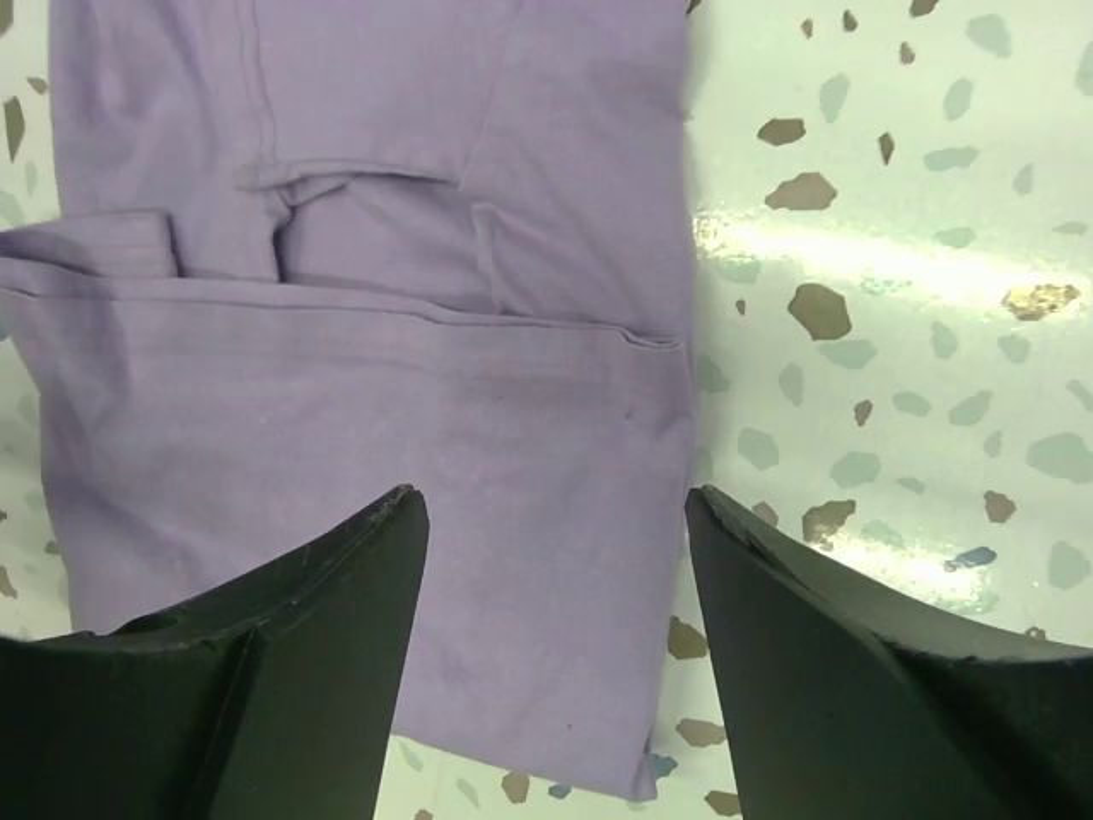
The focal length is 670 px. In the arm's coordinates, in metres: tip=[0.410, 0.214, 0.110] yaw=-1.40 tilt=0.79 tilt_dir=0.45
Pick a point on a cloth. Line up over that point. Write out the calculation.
Cloth: at (369, 248)
Going straight down, the gripper lands at: (629, 438)
Gap right in the image ~ -0.101 m
Gap up in the image ~ 0.069 m
Image right, in the arm's axes = (cos(yaw), sin(yaw)) = (cos(-1.40), sin(-1.40)) = (0.170, -0.985)
Image up, in the arm's axes = (-sin(yaw), cos(yaw)) = (0.985, 0.170)
Move = gap right * image right + gap up * image up = -0.101 * (0.170, -0.985) + 0.069 * (0.985, 0.170) = (0.051, 0.111) m
New position = tip + move = (0.410, 0.214) + (0.051, 0.111) = (0.461, 0.325) m
Length of the move = sqrt(0.051**2 + 0.111**2) = 0.122 m
Lined up before moving (within 0.02 m)? 0.122 >= 0.02, so no
